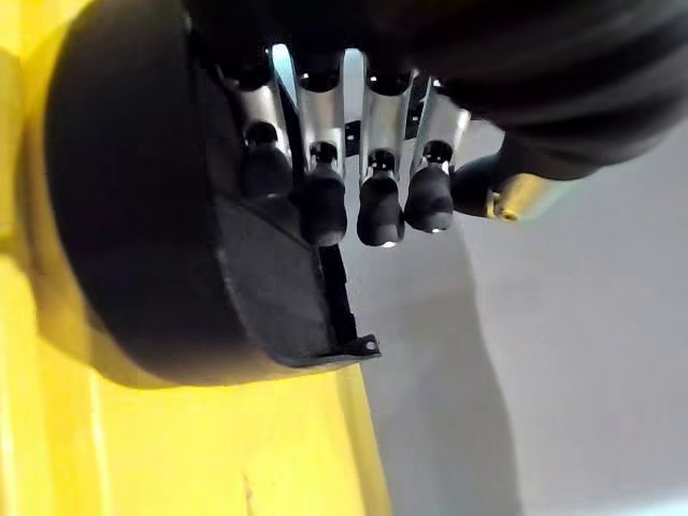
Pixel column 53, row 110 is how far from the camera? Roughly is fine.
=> 0.11 meters
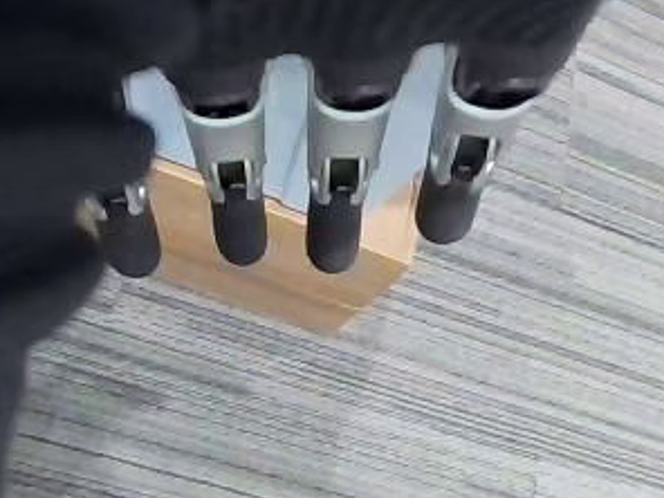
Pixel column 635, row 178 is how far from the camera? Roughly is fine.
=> 0.98 meters
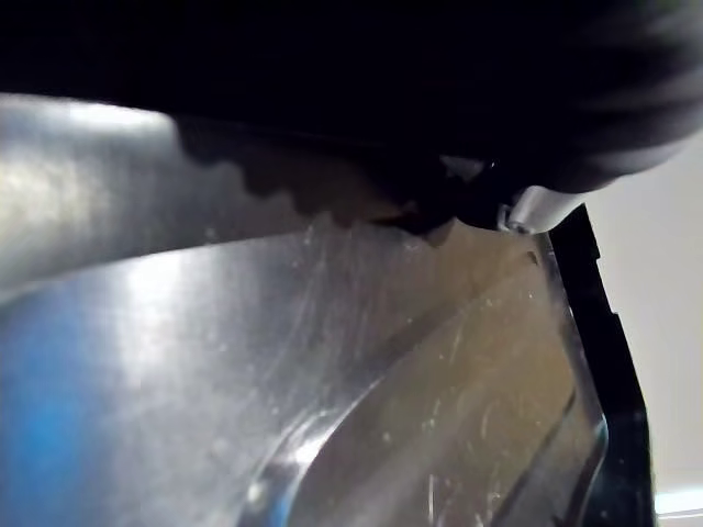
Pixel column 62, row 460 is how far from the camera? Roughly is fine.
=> 0.06 meters
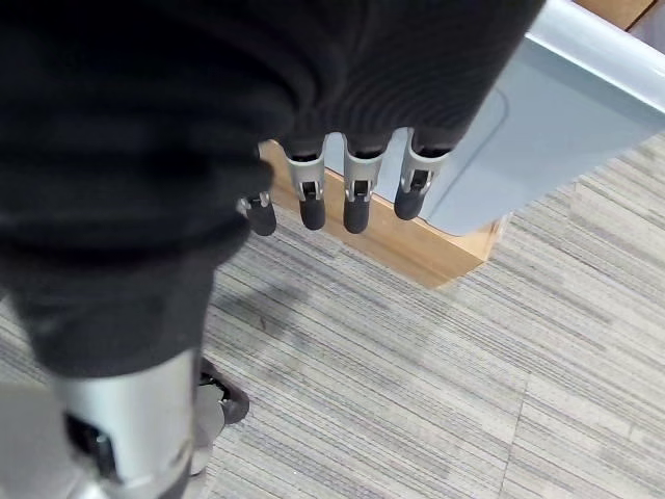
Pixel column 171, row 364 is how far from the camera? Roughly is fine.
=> 0.08 meters
